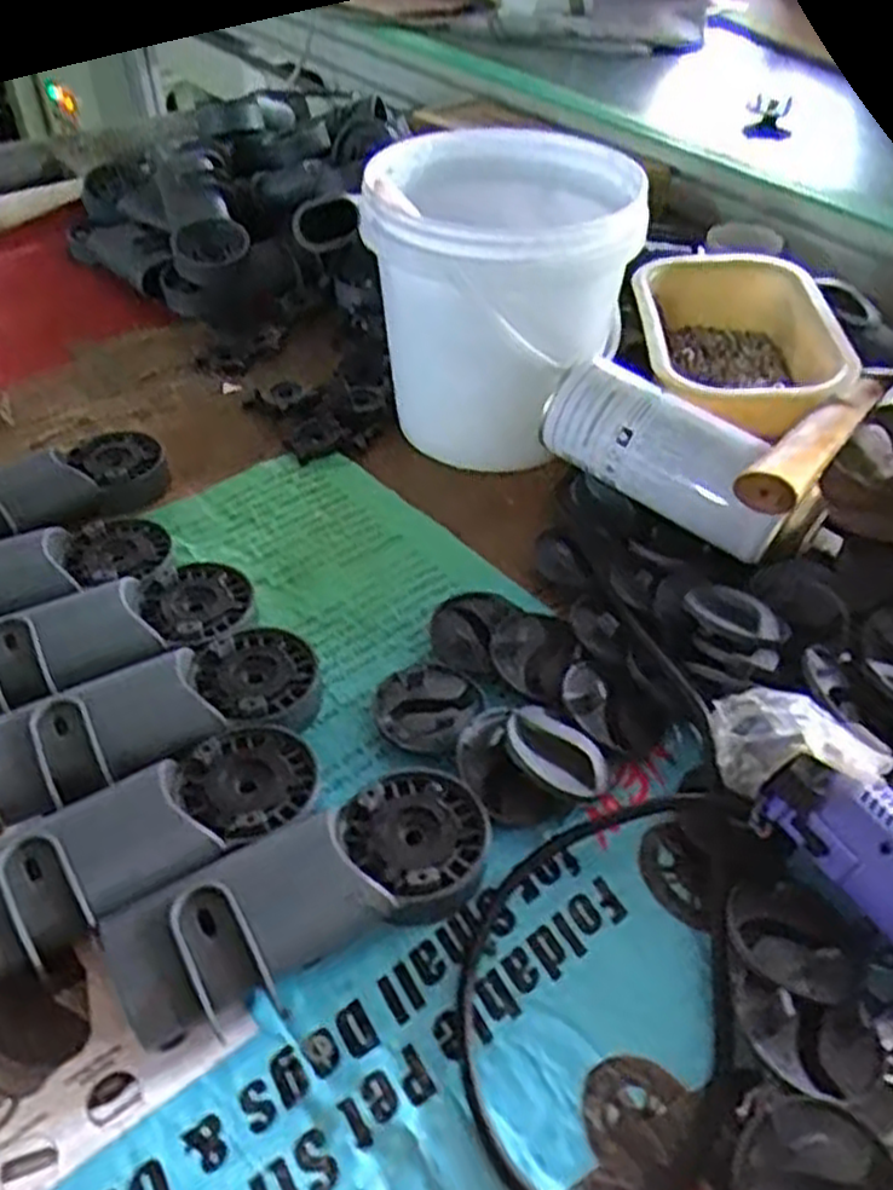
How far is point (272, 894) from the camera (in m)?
0.356
